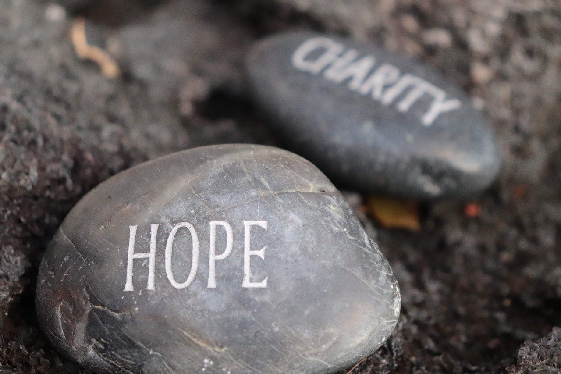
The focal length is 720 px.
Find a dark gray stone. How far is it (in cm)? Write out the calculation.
Location: (244, 296)
Endpoints: (39, 271), (390, 271)
Size in pixels = 390 - 39 = 351 px
Real size ≈ 6.8 cm
Distance = focal length × real size / size in pixels = 720 × 6.8 / 351 = 13.9 cm
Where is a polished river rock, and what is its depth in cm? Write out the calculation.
Location: (372, 117)
Endpoints: (248, 59), (495, 173)
Size in pixels = √((495 - 248)² + (173 - 59)²) = 272 px
Real size ≈ 6.8 cm
Distance = focal length × real size / size in pixels = 720 × 6.8 / 272 = 18.0 cm
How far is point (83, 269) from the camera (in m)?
0.141
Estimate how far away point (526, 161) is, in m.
0.204
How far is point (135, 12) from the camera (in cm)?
23.0
